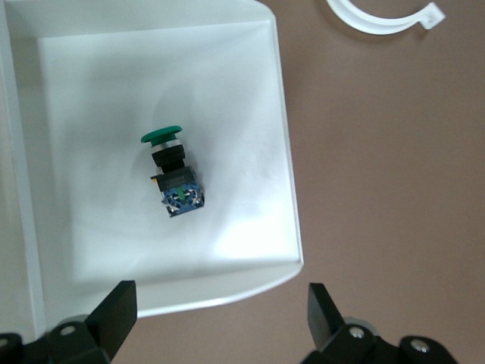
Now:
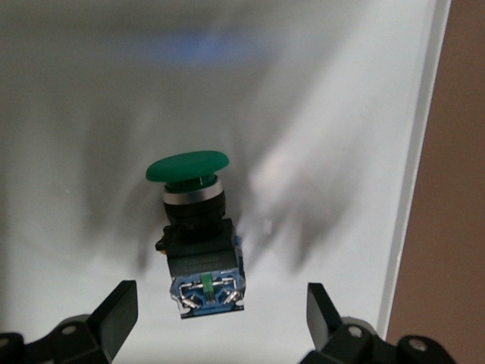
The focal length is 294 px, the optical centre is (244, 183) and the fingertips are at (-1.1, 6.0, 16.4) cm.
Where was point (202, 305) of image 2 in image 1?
[180, 208]
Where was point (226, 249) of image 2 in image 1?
[187, 171]
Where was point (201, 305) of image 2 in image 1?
[179, 208]
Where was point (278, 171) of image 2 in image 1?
[212, 142]
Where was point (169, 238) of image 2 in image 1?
[157, 175]
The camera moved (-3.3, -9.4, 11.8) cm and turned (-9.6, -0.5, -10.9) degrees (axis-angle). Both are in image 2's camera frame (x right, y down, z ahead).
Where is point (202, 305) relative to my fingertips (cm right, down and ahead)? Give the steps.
Match in image 1: (180, 208)
Lens distortion: small
Corrected for the turn = (180, 208) rotated by (9.6, 0.5, 10.9) degrees = (184, 147)
Shift in y = 147 - 305 = -158 px
Pixels from centre = 147 - 183 = -36 px
Depth = (focal length * move down - pixels from centre * move ahead) / shift = (294 * (-9.4) - (-36) * 11.8) / (-158) = (-2763.6 - (-424.8)) / (-158) = -2338.8 / (-158) = 14.8 cm
Right of the camera = (x - centre x) * depth / focal length = (202 - 244) * 14.8 / 294 = -2.1 cm
Down from the camera = (y - centre y) * depth / focal length = (305 - 183) * 14.8 / 294 = 6.1 cm
From the fingertips = (right, down, depth) - fingertips = (-2.1, 6.1, 14.8) - (-1.1, 6.0, 16.4) = (-1.0, 0.1, -1.6) cm
If I closed now, would that point be between the fingertips? yes
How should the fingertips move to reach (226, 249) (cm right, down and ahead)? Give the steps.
Match in image 1: (187, 171)
Lens distortion: small
Corrected for the turn = (187, 171) rotated by (9.6, 0.5, 10.9) degrees = (196, 111)
Shift in y = 111 - 249 = -138 px
Pixels from centre = 111 - 183 = -72 px
Depth = (focal length * move down - pixels from centre * move ahead) / shift = (294 * (-9.4) - (-72) * 11.8) / (-138) = (-2763.6 - (-849.6)) / (-138) = -1914 / (-138) = 13.9 cm
Right of the camera = (x - centre x) * depth / focal length = (226 - 244) * 13.9 / 294 = -0.9 cm
Down from the camera = (y - centre y) * depth / focal length = (249 - 183) * 13.9 / 294 = 3.1 cm
From the fingertips = (right, down, depth) - fingertips = (-0.9, 3.1, 13.9) - (-1.1, 6.0, 16.4) = (0.2, -2.9, -2.5) cm
If I closed now, would that point be between the fingertips? no
